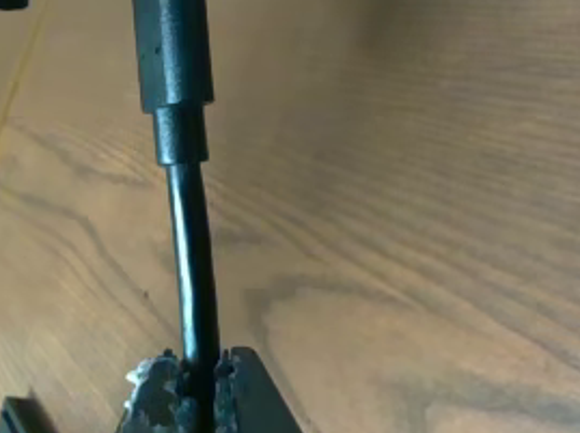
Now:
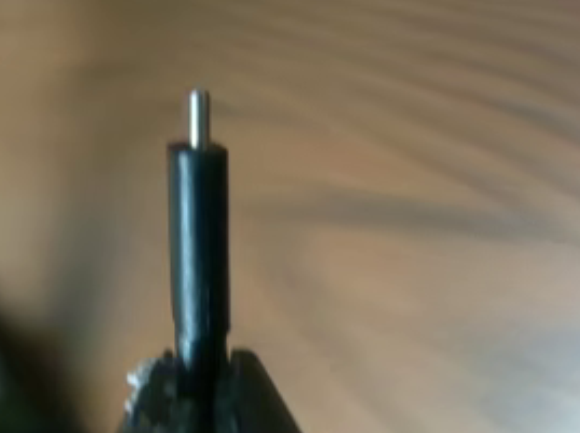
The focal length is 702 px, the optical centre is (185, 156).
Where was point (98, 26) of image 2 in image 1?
[237, 206]
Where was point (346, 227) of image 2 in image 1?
[494, 422]
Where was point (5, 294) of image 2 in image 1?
out of view
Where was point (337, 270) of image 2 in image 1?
out of view
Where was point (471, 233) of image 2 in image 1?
out of view
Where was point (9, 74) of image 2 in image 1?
[125, 231]
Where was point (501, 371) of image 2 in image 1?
out of view
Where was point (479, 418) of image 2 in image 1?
out of view
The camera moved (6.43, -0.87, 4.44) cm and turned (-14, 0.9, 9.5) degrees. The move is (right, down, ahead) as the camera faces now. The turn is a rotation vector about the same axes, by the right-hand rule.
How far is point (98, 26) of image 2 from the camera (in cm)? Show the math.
In image 1: (237, 206)
Lens distortion: small
With the camera's turn undone = (237, 206) rotated by (14, -0.9, -9.5) degrees = (220, 25)
Shift in x = 220 - 98 = 122 px
Pixels from centre = 220 - 185 = 35 px
Depth = (focal length * move right - pixels from centre * move ahead) / shift = (702 * 6.43 - 35 * 4.44) / 122 = (4513.86 - 155.4) / 122 = 4358.46 / 122 = 35.7 cm
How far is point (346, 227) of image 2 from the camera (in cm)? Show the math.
In image 1: (494, 422)
Lens distortion: small
With the camera's turn undone = (494, 422) rotated by (14, -0.9, -9.5) degrees = (489, 189)
Shift in x = 489 - 346 = 143 px
Pixels from centre = 489 - 185 = 304 px
Depth = (focal length * move right - pixels from centre * move ahead) / shift = (702 * 6.43 - 304 * 4.44) / 143 = (4513.86 - 1349.76) / 143 = 3164.1 / 143 = 22.1 cm
